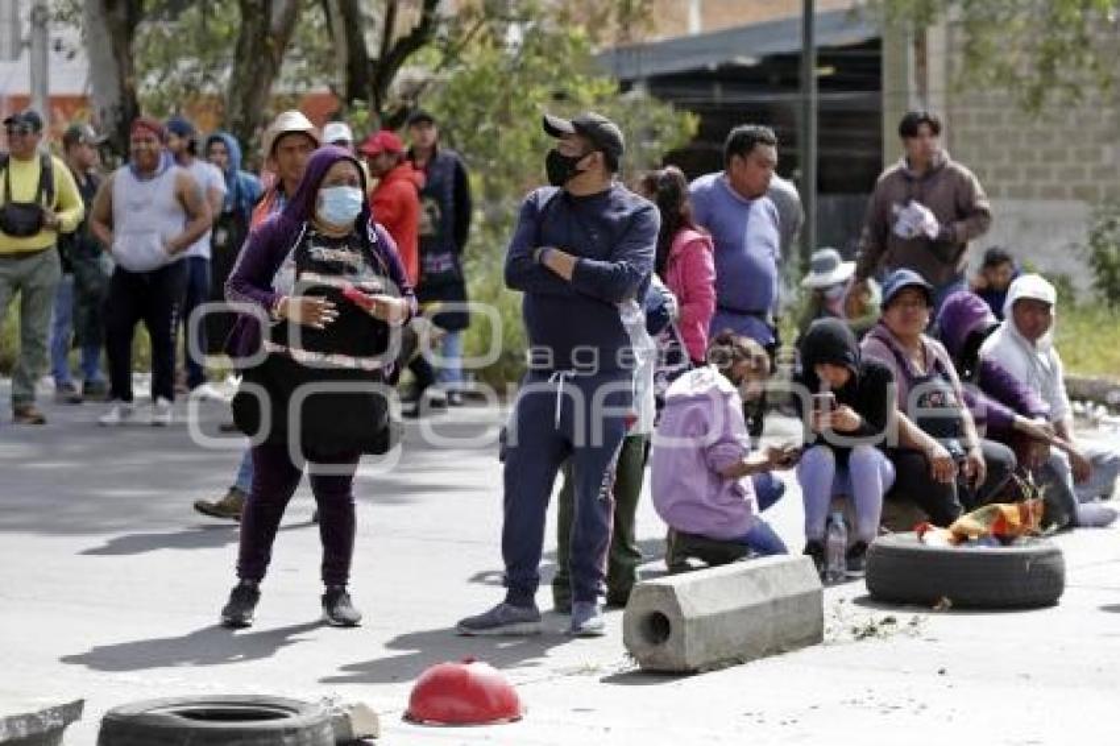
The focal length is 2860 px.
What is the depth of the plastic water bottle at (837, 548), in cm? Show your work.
Edge pixels: (837, 512), (835, 583)
Real size ~ 29.0 cm
Apparent size = sqrt((837 - 835)**2 + (583 - 512)**2) = 71 px
Distance from the camera = focal length * real size / apparent size = 2860 * 29.0 / 71 = 1168.2 cm
